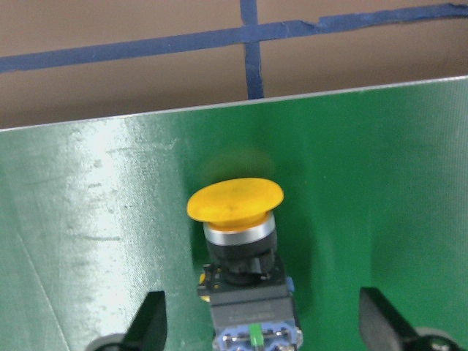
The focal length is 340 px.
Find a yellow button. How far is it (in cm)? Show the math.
Pixel: (235, 204)
Endpoints: (187, 210), (283, 198)
Apparent span = √((283 - 187)² + (210 - 198)²) = 97 px
Actual span ≈ 4.3 cm
Depth = focal length · actual span / apparent span = 340 · 4.3 / 97 = 15.1 cm
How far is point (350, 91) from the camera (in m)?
0.147
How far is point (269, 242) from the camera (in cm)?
14.7
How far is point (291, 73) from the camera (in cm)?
21.4
